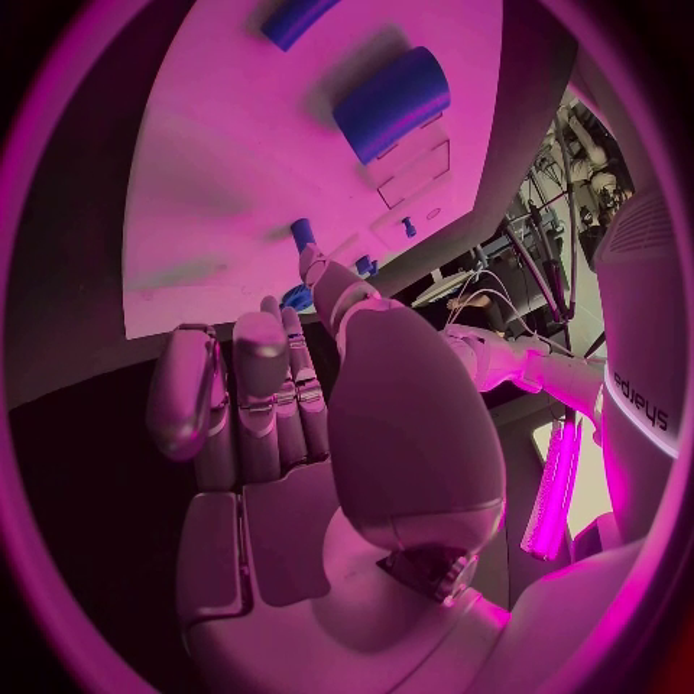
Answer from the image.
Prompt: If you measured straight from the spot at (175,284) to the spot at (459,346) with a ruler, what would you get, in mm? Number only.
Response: 378

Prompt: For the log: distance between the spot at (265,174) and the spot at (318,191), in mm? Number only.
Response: 49

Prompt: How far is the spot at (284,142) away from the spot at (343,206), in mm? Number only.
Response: 87

